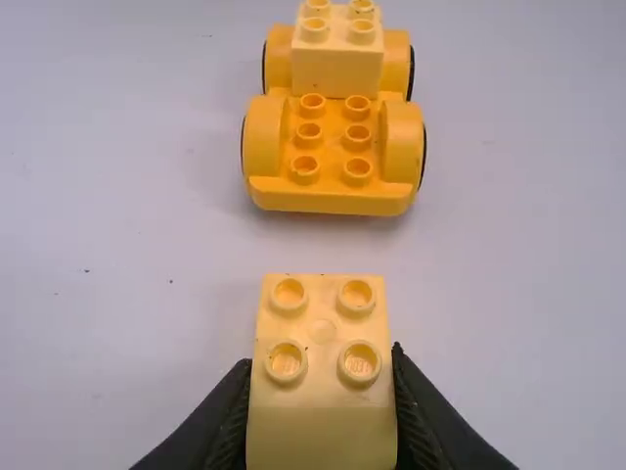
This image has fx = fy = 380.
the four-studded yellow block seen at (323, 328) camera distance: 9.3 centimetres
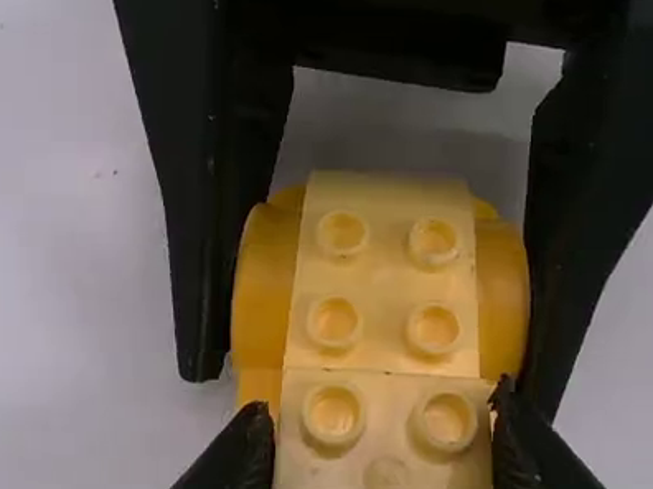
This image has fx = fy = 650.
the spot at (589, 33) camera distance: 10.5 centimetres
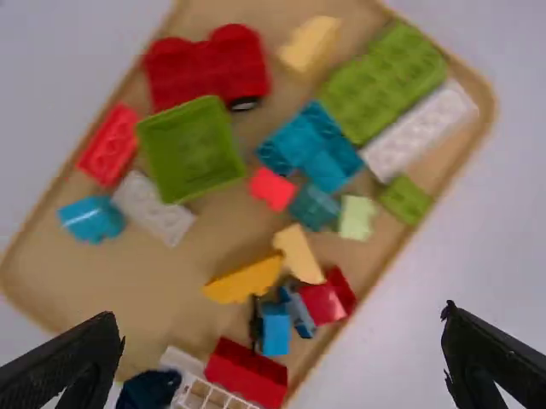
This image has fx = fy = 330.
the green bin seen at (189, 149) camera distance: 24.2 centimetres
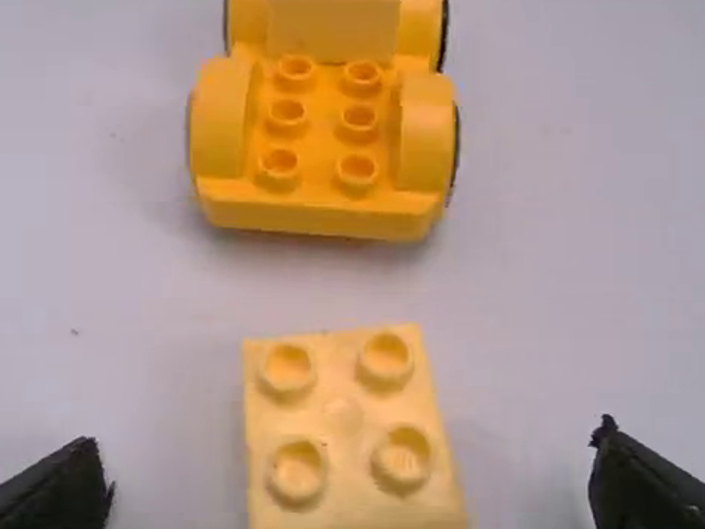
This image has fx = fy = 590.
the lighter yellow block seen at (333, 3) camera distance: 13.5 centimetres
